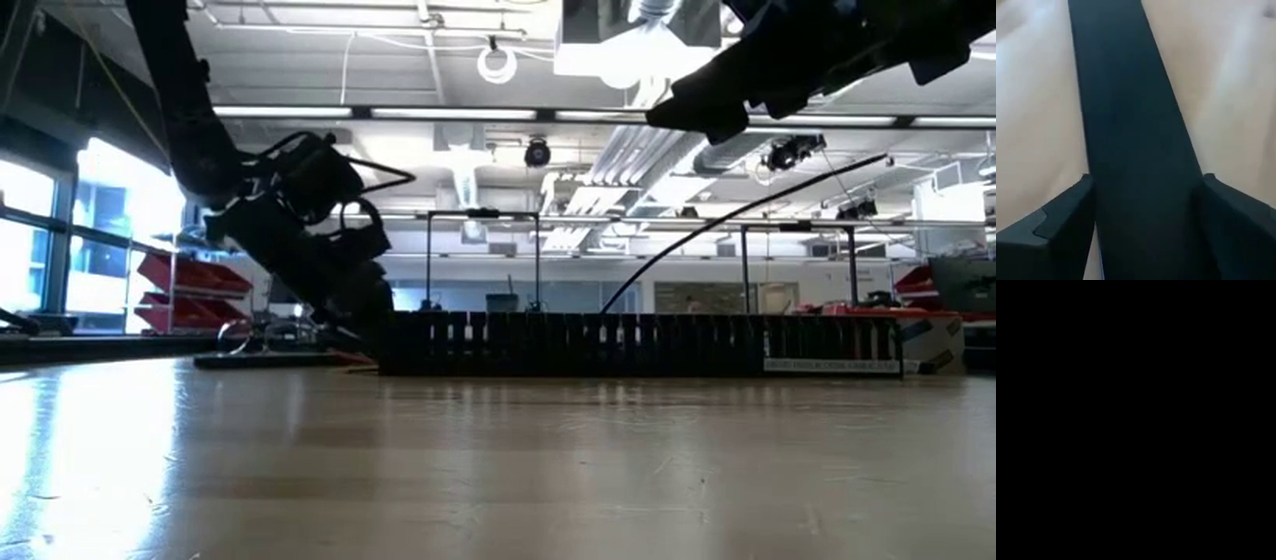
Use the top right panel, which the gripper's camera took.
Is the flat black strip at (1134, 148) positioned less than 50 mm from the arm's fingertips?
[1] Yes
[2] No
1
